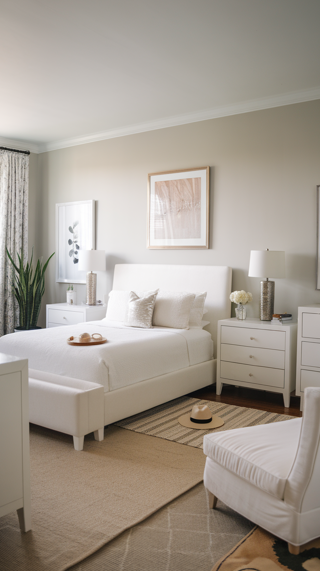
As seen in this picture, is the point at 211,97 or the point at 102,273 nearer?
the point at 211,97

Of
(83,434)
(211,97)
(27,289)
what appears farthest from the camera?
(27,289)

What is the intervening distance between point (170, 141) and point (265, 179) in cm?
123

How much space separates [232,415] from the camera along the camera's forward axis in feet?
11.3

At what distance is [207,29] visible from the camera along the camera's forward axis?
9.62 ft

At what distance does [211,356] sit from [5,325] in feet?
9.25

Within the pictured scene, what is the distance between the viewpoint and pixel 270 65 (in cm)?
344

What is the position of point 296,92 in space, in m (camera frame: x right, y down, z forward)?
(1.20, -1.70, 3.98)

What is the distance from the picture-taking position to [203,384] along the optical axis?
4062 millimetres

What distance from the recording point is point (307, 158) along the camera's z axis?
157 inches

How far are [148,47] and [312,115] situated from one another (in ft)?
5.32

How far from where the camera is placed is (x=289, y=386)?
3.70 metres

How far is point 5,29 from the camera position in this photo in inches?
118

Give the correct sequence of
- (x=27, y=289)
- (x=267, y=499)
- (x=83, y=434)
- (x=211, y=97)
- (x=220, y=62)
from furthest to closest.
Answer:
(x=27, y=289)
(x=211, y=97)
(x=220, y=62)
(x=83, y=434)
(x=267, y=499)

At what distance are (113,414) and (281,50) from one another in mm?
2802

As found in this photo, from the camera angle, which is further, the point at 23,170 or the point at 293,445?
the point at 23,170

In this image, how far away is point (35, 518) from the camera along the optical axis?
6.56 feet

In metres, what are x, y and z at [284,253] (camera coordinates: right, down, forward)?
(1.11, -0.29, 4.00)

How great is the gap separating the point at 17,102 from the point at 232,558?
4.24 metres

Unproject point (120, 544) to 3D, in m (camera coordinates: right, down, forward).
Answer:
(-0.16, 1.07, 1.81)

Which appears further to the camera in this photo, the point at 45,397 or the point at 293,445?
the point at 45,397

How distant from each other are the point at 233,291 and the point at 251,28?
7.31ft

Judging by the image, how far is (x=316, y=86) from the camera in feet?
12.6
